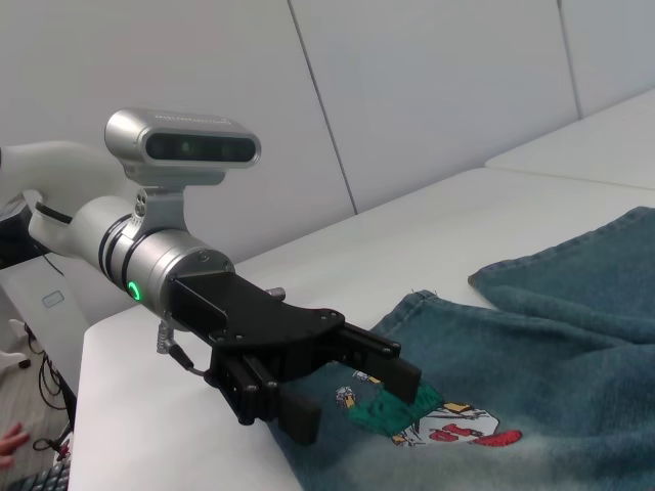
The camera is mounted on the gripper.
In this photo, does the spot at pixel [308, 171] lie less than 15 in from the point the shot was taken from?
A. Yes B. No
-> B
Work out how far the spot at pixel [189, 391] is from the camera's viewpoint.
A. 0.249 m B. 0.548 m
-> B
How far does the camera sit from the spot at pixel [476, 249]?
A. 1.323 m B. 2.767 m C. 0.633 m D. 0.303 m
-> C
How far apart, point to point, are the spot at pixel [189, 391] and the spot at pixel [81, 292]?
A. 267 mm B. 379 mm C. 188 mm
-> B
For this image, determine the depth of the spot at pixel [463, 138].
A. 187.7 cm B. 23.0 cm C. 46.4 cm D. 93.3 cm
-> D
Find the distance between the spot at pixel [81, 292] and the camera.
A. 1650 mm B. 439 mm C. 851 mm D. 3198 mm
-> C
